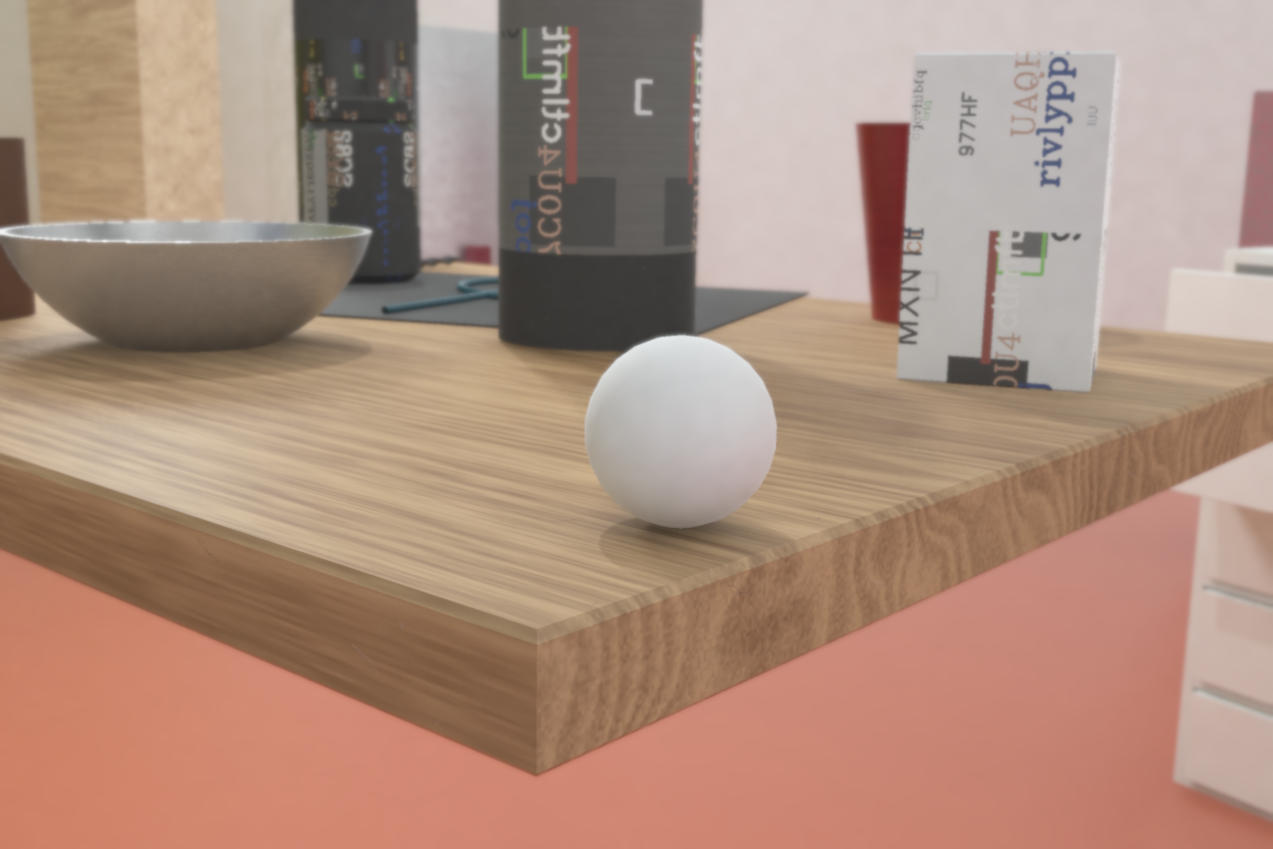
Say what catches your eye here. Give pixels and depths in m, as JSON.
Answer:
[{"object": "bowl", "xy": [186, 278], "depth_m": 0.531}, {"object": "jar", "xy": [366, 179], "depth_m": 0.824}]

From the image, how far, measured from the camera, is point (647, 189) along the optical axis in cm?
57.5

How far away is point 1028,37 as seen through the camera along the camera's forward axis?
394.4 centimetres

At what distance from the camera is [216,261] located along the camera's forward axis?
53.0cm

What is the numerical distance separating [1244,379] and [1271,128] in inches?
88.99

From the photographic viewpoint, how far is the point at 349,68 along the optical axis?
0.955 metres

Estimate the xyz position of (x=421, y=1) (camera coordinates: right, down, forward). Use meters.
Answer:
(-0.646, -1.270, 4.192)

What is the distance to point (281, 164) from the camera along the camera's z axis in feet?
11.739

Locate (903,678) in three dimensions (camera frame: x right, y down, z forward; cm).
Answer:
(38.9, 37.1, 203.7)

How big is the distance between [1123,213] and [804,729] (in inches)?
103.98

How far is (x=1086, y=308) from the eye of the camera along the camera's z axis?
0.504 m

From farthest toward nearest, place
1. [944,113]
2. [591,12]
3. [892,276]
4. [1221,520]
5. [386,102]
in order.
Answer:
1. [1221,520]
2. [386,102]
3. [892,276]
4. [591,12]
5. [944,113]

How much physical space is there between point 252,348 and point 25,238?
97 mm

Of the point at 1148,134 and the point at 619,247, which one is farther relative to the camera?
the point at 1148,134

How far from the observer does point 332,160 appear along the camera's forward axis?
0.822m

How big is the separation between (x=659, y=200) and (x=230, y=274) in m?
0.175

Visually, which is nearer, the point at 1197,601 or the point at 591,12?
the point at 591,12

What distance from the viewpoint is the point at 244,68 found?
4315mm
